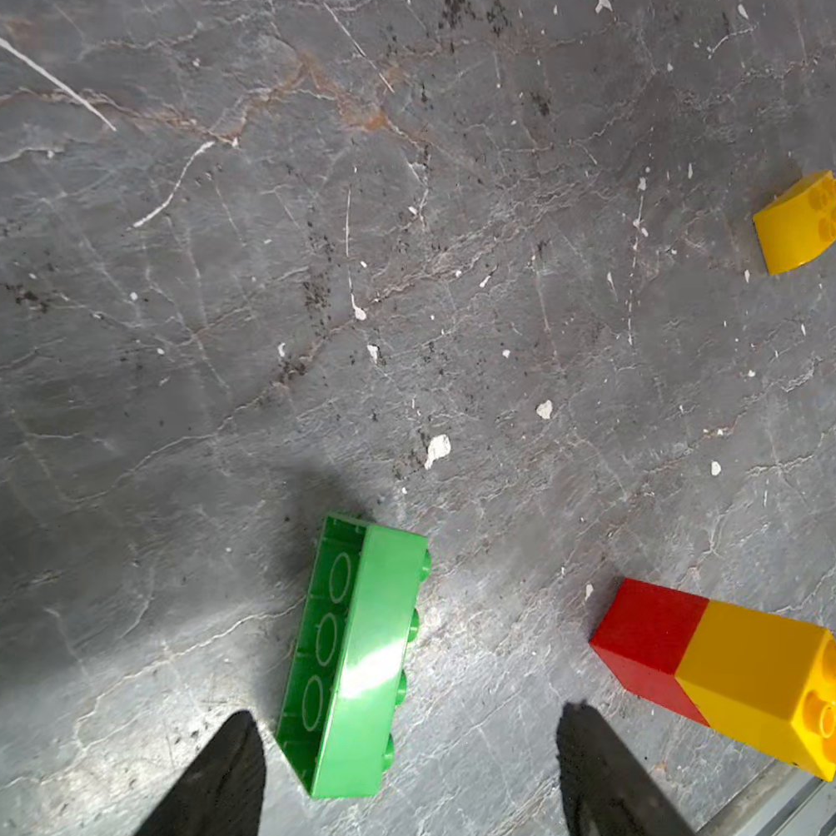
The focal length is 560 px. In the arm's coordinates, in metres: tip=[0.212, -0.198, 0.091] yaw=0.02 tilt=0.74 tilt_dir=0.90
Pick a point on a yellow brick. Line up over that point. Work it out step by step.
Yellow brick: at (767, 669)
Spot straight below the gripper: (278, 639)
Error right in the image ≈ 0.136 m
Error up in the image ≈ -0.013 m
Image right, in the arm's axes = (cos(yaw), sin(yaw)) = (cos(0.02), sin(0.02)) = (1.000, 0.020)
Image up, in the arm's axes = (-sin(yaw), cos(yaw)) = (-0.020, 1.000)
Move = error right × image right + error up × image up = 0.136 × (1.000, 0.020) + (-0.013) × (-0.020, 1.000) = (0.136, -0.010) m
Goal = tip + move = (0.212, -0.198) + (0.136, -0.010) = (0.348, -0.208) m
Distance to move = √(0.136² + (-0.010)²) = 0.136 m
Already lined up (within 0.02 m)? 0.136 ≥ 0.02, so no
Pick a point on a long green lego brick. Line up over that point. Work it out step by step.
Long green lego brick: at (373, 564)
Spot straight below the gripper: (278, 639)
Error right in the image ≈ 0.014 m
Error up in the image ≈ 0.023 m
Image right, in the arm's axes = (cos(yaw), sin(yaw)) = (cos(0.02), sin(0.02)) = (1.000, 0.020)
Image up, in the arm's axes = (-sin(yaw), cos(yaw)) = (-0.020, 1.000)
Move = error right × image right + error up × image up = 0.014 × (1.000, 0.020) + 0.023 × (-0.020, 1.000) = (0.014, 0.023) m
Goal = tip + move = (0.212, -0.198) + (0.014, 0.023) = (0.226, -0.175) m
Distance to move = √(0.014² + 0.023²) = 0.027 m
Already lined up (within 0.02 m)? 0.027 ≥ 0.02, so no
